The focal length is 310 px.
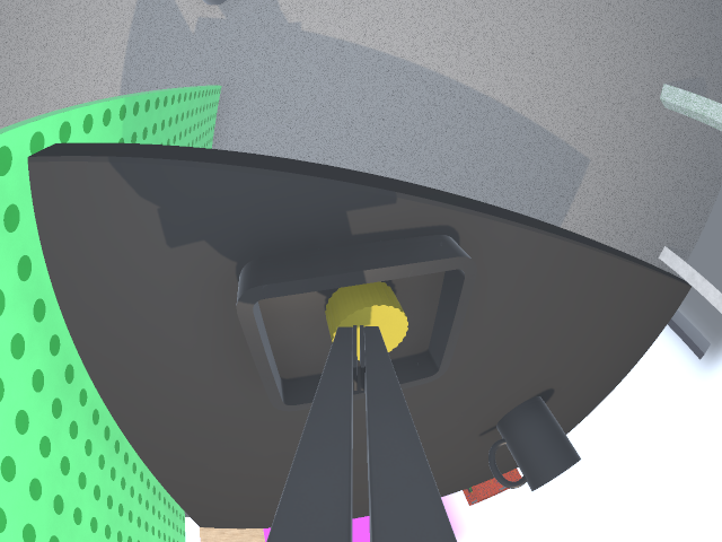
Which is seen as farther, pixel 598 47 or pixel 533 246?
pixel 598 47

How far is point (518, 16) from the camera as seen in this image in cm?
71.4

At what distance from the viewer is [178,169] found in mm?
106

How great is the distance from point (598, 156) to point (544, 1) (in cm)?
79.8

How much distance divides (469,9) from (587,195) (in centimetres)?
109.1

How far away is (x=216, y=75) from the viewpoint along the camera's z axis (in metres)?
0.66

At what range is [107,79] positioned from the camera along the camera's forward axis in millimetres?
550

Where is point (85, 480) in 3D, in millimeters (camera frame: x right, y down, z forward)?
(-242, 184, 147)

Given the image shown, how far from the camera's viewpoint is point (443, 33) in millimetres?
730

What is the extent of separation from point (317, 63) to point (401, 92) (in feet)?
0.87

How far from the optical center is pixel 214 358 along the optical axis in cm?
16.8

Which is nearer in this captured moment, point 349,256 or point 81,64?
point 349,256

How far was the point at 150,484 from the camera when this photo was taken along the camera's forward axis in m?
0.31

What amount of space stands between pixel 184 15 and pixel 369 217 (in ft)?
2.96

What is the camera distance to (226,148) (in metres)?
0.79

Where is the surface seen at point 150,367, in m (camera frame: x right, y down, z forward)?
(-0.135, 0.062, 0.160)

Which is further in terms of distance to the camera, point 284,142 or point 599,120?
point 599,120
